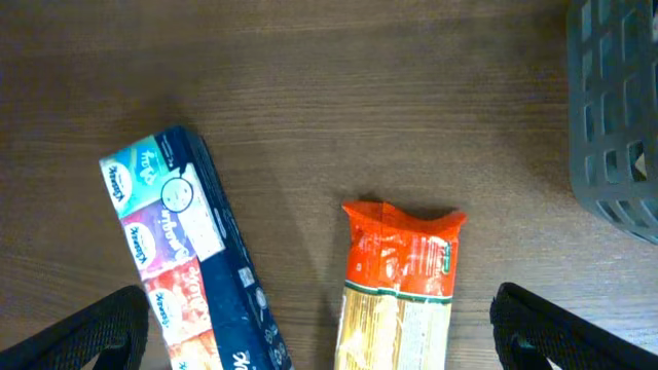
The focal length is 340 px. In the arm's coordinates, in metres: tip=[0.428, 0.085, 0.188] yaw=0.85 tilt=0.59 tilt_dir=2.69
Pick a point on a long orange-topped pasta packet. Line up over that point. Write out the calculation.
Long orange-topped pasta packet: at (405, 247)
Spot straight below the gripper: (365, 252)
Gap right in the image ≈ 0.030 m
Gap up in the image ≈ 0.005 m
Image right, in the arm's axes = (cos(yaw), sin(yaw)) = (cos(0.85), sin(0.85)) = (0.660, 0.751)
Image up, in the arm's axes = (-sin(yaw), cos(yaw)) = (-0.751, 0.660)
Move = gap right × image right + gap up × image up = 0.030 × (0.660, 0.751) + 0.005 × (-0.751, 0.660) = (0.016, 0.026) m
New position = tip + move = (0.428, 0.085) + (0.016, 0.026) = (0.444, 0.111) m
Length of the move = √(0.016² + 0.026²) = 0.031 m
Lined up to begin with (within 0.02 m)? 0.031 ≥ 0.02, so no
